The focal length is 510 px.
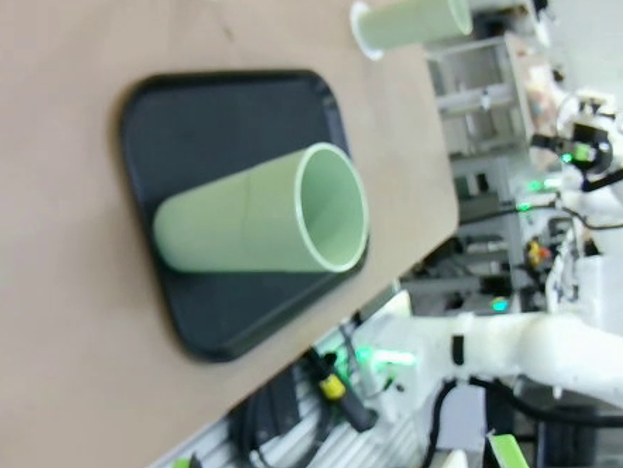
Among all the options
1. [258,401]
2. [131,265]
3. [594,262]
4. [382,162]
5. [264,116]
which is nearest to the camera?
[131,265]

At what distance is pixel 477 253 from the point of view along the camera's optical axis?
8.751 ft

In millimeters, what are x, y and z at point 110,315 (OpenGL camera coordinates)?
(-155, -61, -370)

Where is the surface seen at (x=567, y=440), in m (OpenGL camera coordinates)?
(1.675, -1.314, -2.853)

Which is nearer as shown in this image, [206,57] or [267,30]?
[206,57]

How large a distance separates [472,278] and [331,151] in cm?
240.5

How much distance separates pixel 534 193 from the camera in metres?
2.168

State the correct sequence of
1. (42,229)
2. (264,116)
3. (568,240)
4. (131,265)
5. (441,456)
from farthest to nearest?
(568,240), (441,456), (264,116), (131,265), (42,229)

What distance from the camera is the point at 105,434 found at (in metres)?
0.349

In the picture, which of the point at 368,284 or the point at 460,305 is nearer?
the point at 368,284

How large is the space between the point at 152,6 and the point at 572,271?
248.6cm

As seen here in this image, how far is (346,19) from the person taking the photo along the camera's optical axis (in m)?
0.728

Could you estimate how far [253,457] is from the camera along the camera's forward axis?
0.671 meters

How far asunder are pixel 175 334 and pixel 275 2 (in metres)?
0.413

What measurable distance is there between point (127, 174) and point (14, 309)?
0.144m

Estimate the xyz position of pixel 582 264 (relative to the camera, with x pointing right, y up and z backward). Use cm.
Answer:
(123.3, -12.0, -210.4)

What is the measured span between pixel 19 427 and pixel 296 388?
0.495 m

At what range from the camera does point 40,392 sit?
31.2 centimetres

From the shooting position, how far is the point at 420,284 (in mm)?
2685

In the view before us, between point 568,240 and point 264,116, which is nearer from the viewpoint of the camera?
point 264,116

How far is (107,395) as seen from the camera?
358 mm

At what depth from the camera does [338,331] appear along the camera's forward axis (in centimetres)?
88.9

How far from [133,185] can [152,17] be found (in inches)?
6.55
